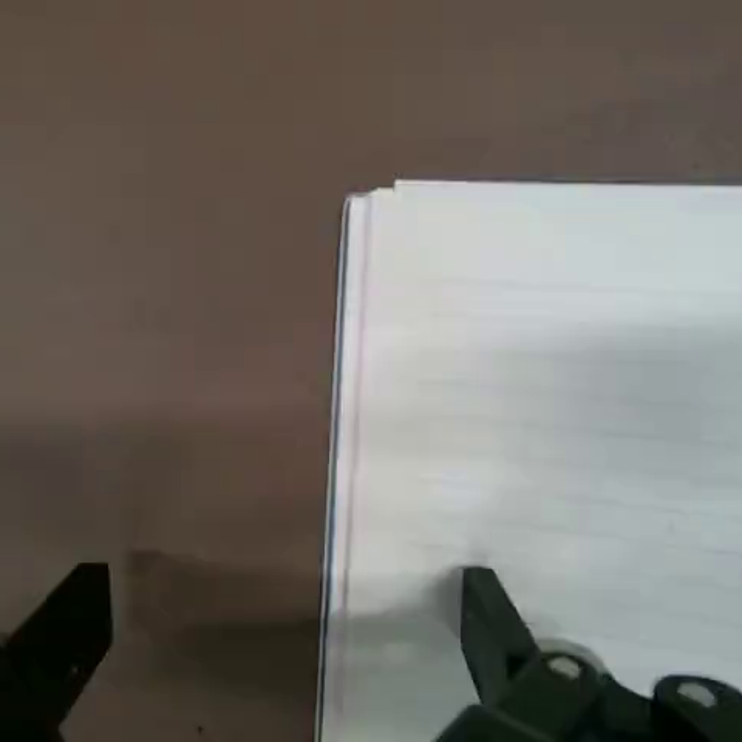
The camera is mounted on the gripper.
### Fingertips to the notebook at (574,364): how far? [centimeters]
About 8.8 centimeters.

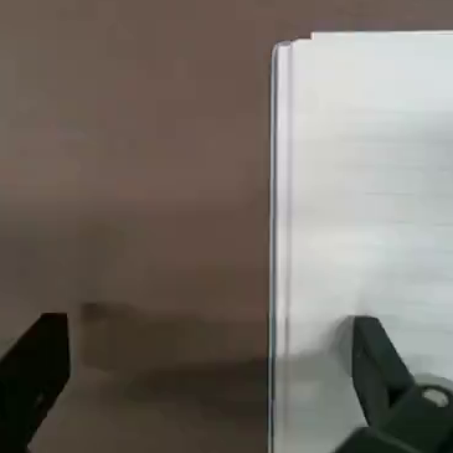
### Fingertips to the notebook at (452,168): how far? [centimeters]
About 8.8 centimeters.

